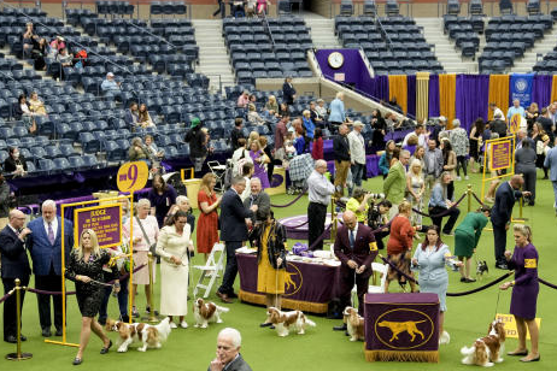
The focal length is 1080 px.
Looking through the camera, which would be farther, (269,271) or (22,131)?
(22,131)

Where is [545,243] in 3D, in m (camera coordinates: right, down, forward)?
(4.85, 1.06, 19.74)

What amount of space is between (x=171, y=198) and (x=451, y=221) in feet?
17.4

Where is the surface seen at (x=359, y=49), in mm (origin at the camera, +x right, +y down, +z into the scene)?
(2937, -4898, 39067)

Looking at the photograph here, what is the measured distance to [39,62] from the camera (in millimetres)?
32726

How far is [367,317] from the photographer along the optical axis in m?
13.2

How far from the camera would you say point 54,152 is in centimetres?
2450

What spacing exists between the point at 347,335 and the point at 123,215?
135 inches

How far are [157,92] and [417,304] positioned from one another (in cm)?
2023

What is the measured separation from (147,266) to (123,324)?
160 cm

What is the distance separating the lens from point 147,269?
49.5ft

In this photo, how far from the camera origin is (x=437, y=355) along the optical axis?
1306 cm

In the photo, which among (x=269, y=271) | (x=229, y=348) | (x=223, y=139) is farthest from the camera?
(x=223, y=139)

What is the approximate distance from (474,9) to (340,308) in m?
31.1

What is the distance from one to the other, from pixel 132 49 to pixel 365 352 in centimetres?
2539

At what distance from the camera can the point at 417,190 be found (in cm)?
1994

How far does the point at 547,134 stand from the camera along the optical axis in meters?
27.1

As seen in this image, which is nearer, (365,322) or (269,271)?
(365,322)

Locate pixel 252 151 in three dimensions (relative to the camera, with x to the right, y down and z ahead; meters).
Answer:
(-0.55, -0.73, 22.91)

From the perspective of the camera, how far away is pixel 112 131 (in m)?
26.6

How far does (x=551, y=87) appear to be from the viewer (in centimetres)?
3515

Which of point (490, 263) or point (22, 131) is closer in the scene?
point (490, 263)

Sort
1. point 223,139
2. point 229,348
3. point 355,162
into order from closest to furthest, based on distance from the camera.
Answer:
point 229,348 → point 355,162 → point 223,139
